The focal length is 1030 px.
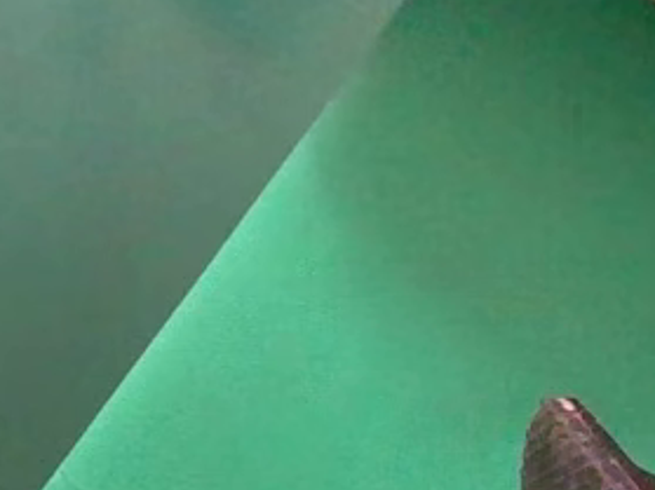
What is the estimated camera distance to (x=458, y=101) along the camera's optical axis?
0.309m

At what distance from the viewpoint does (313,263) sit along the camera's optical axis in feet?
1.042

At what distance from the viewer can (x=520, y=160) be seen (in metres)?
0.297

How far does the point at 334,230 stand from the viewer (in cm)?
31.7

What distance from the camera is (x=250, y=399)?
1.039 ft

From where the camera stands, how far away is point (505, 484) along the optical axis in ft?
0.913

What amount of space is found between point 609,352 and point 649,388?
0.013m

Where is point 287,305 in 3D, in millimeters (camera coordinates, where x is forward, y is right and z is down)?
(318, -13, 19)

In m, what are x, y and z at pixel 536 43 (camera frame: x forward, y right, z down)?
(0.303, 0.055, -0.054)

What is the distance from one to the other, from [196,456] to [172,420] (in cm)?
1.5

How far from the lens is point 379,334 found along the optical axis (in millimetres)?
303

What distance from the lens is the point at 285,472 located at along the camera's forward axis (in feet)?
1.004

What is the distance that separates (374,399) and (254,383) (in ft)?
0.131

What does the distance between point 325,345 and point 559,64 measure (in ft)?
0.327

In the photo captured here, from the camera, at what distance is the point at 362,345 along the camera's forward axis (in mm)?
305

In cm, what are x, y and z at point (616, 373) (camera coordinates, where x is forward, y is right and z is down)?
(27.3, 7.1, 3.3)

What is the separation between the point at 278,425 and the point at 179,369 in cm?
4.2

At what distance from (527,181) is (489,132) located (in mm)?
18
